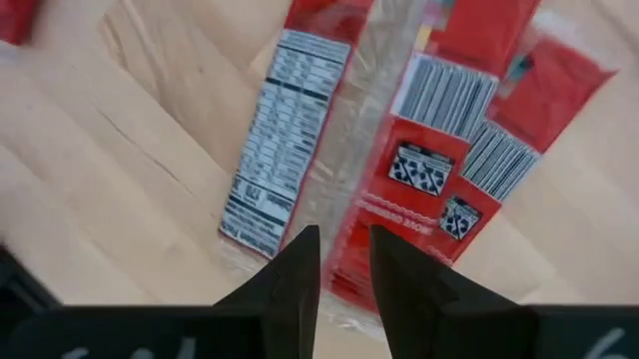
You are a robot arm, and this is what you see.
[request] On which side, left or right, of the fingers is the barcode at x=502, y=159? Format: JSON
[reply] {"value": "right"}
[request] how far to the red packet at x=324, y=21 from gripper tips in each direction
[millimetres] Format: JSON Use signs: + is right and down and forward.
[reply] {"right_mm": -7, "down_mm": -72, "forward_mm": 62}
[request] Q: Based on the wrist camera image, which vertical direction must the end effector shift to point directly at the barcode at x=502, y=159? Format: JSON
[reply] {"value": "up"}
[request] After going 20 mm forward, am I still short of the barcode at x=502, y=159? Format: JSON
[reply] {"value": true}
